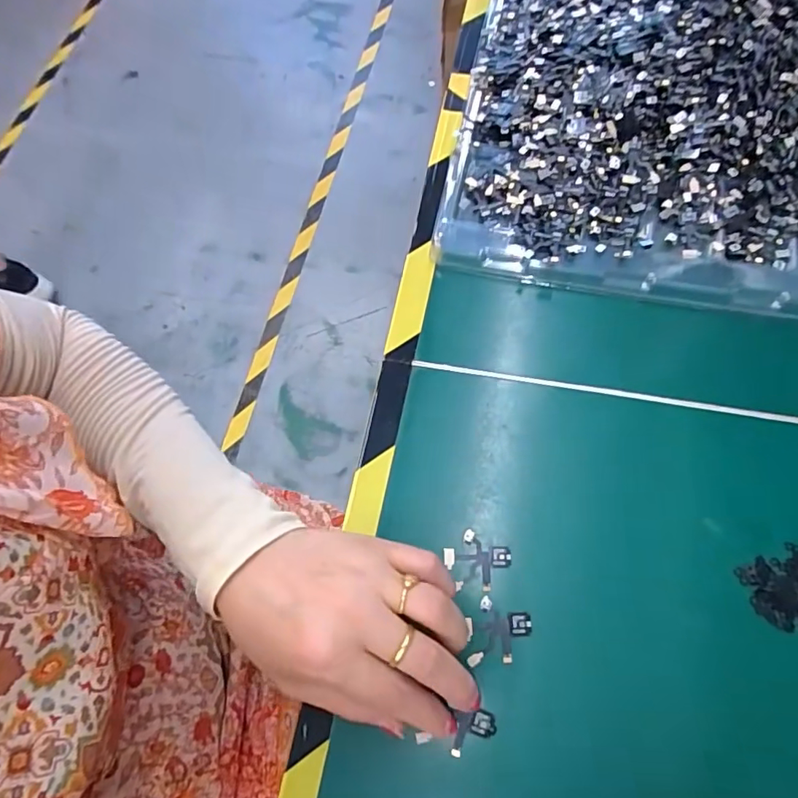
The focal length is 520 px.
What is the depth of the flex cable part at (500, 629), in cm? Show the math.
Endpoints: (482, 599), (482, 663)
Physical span ≈ 3.3 cm
Span in pixels = 663 - 599 = 64 px
Distance = focal length * physical span / span in pixels = 520 * 3.3 / 64 = 26.8 cm
